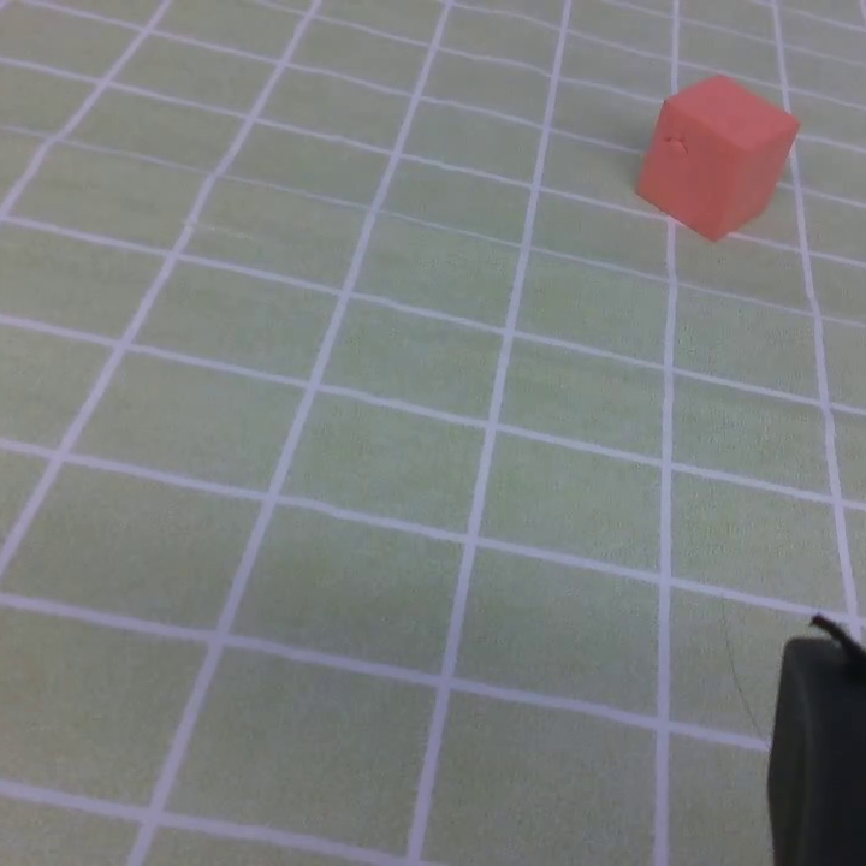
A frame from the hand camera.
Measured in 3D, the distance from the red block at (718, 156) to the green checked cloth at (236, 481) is 0.192 m.
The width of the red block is 0.049 m.
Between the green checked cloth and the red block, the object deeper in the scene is the red block.
